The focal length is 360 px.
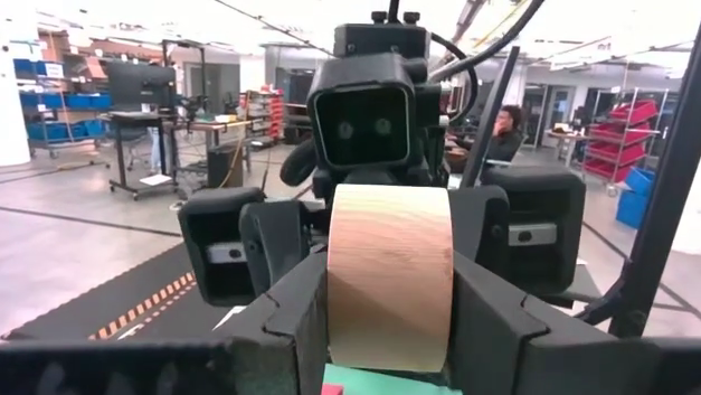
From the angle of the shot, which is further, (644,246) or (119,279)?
(119,279)

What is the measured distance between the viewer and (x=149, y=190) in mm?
3992

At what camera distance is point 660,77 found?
4.940 meters

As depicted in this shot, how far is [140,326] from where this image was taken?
2000 millimetres

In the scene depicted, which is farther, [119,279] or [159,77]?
[159,77]

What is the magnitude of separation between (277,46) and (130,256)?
390.9cm

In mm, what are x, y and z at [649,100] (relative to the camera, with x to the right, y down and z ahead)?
(3971, -1294, 4759)

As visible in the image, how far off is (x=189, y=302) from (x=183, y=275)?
357mm

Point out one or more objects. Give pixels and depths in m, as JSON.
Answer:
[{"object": "tan block", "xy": [389, 279], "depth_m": 0.078}]

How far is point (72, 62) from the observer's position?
16.605ft

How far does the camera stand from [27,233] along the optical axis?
2987mm

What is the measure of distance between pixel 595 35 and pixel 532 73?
0.864 m

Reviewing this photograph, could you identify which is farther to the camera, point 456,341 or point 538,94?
point 538,94

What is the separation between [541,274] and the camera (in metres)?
0.166

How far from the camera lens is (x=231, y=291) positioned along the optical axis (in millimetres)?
184

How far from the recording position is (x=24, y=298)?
7.109 ft

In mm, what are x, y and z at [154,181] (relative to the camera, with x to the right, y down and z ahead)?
(-2239, -178, 4130)
